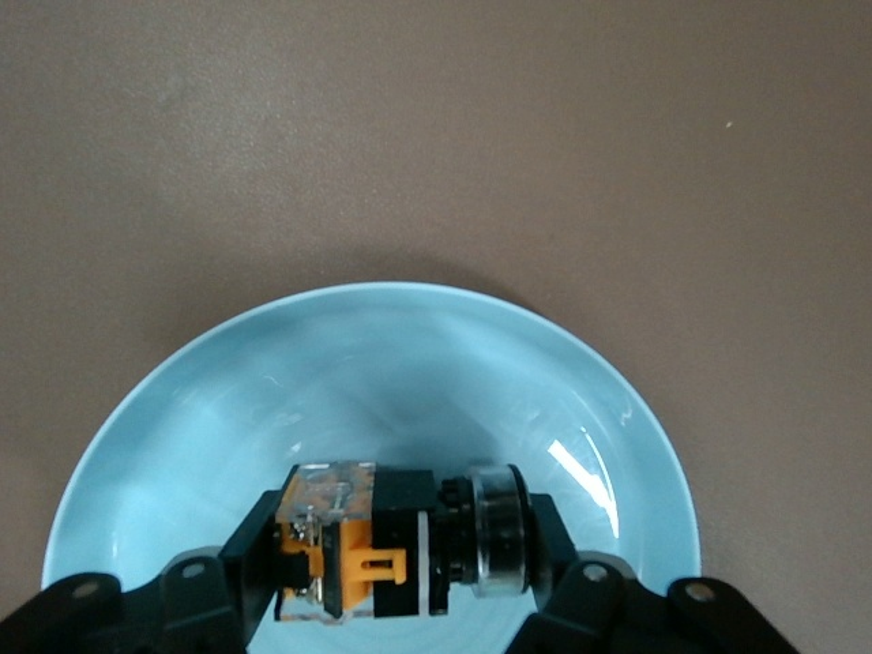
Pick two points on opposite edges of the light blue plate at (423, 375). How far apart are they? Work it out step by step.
True size: about 15.9 cm
Opposite edges: (97, 434), (666, 439)
Size in pixels = sqrt((666 - 97)^2 + (439 - 434)^2) = 569 px
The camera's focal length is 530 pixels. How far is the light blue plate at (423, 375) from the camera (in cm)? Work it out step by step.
Depth = focal length * true size / size in pixels = 530 * 15.9 / 569 = 14.8 cm
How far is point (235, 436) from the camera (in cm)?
15.4
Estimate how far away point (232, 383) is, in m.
0.15
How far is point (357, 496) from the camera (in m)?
0.14
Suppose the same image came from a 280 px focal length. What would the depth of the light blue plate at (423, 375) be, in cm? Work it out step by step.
Depth = focal length * true size / size in pixels = 280 * 15.9 / 569 = 7.8 cm
